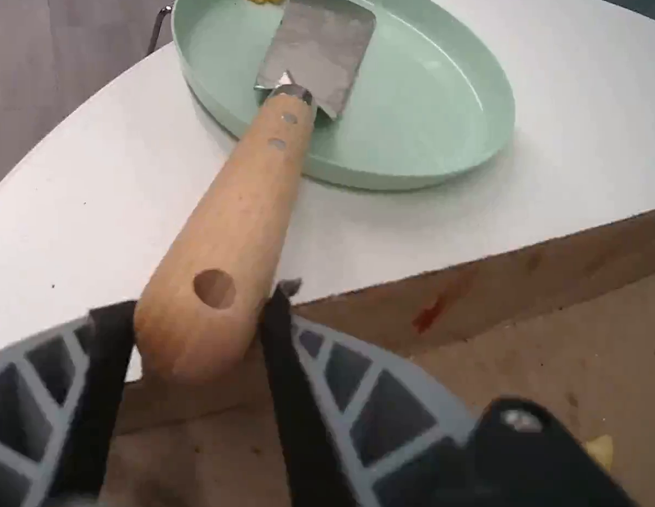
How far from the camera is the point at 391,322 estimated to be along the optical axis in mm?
182

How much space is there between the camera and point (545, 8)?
16.91 inches

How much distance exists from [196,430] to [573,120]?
11.64 inches

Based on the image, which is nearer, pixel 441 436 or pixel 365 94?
pixel 441 436

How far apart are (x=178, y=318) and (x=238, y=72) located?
7.35 inches

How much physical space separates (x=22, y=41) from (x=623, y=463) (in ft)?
5.048

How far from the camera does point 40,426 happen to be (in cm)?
7.3

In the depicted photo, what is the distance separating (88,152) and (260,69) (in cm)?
9.9

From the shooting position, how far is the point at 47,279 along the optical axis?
6.69 inches

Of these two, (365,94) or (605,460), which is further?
(365,94)

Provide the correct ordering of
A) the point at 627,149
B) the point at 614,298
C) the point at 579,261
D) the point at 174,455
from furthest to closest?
the point at 627,149
the point at 614,298
the point at 579,261
the point at 174,455

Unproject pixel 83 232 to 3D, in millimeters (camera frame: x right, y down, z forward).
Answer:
(-88, -6, 184)

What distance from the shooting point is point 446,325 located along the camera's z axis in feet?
0.663

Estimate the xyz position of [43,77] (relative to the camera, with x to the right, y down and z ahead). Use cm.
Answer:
(-71.2, -44.6, 120.6)

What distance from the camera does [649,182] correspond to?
0.329 m

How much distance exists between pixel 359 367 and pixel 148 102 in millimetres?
184

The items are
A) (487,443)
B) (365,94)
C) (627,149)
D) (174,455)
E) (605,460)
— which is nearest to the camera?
(487,443)

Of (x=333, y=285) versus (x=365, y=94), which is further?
(x=365, y=94)

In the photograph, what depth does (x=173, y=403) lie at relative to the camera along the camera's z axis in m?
0.151

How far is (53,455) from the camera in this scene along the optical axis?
6.6 centimetres

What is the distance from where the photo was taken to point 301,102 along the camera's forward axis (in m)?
0.214

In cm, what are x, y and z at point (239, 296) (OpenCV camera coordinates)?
(-1.8, 1.0, 11.4)

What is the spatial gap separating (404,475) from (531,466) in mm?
16
